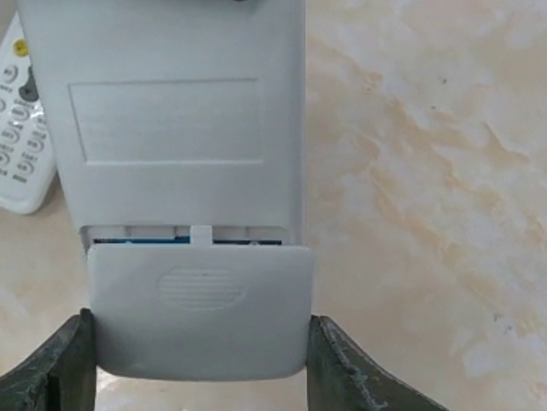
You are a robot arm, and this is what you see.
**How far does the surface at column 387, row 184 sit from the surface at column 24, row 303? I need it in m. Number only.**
0.184

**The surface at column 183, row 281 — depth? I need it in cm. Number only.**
13.8

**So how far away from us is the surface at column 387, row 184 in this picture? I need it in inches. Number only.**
12.4

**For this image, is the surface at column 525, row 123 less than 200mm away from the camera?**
no

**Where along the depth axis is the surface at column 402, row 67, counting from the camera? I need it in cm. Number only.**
32.7

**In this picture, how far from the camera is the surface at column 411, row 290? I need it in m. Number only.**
0.306

